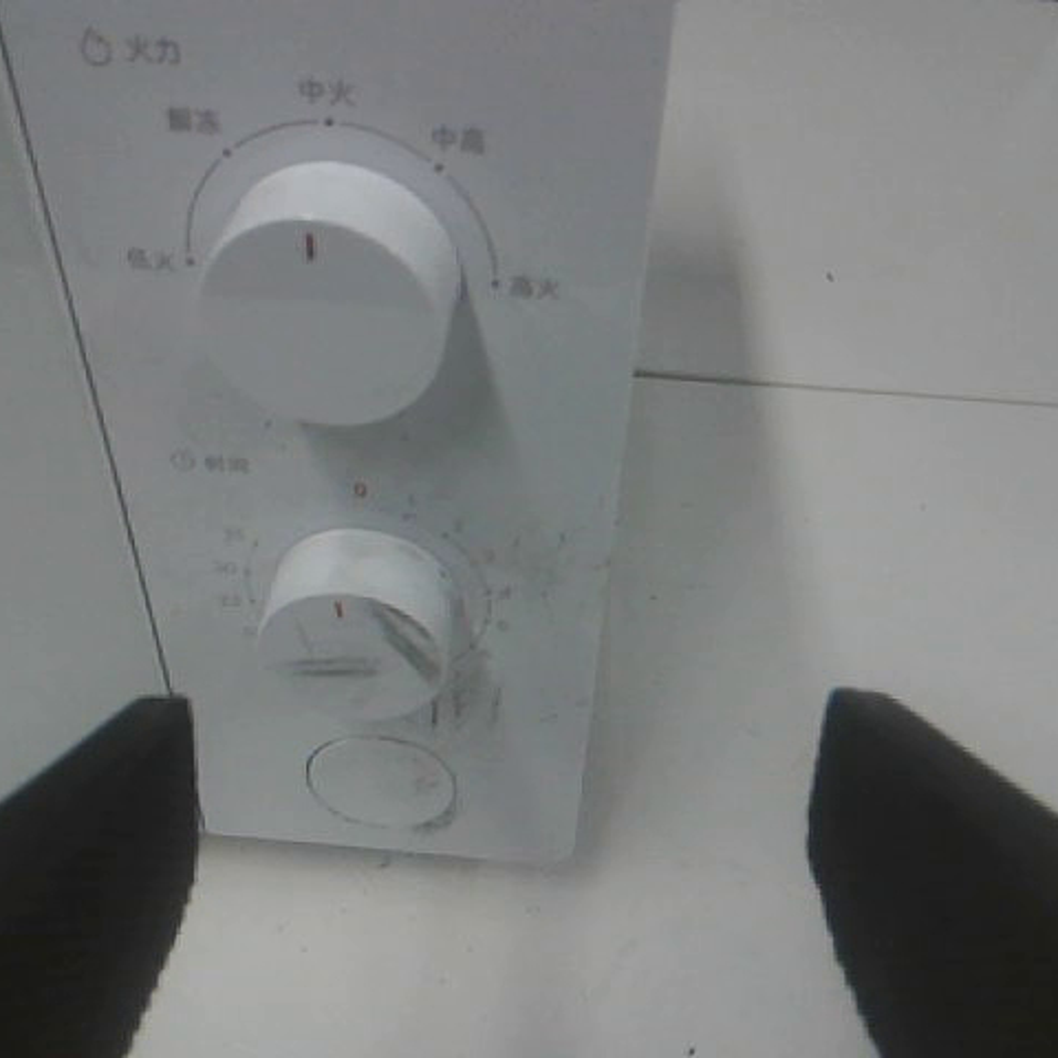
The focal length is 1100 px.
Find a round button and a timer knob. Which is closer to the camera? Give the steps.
Round button: at (369, 776), depth ≈ 25.9 cm
Timer knob: at (362, 624), depth ≈ 20.1 cm
Compare the depths: 20.1 < 25.9
Closer: timer knob
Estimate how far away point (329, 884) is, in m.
0.29
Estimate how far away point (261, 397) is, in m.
0.17
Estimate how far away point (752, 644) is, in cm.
36.4
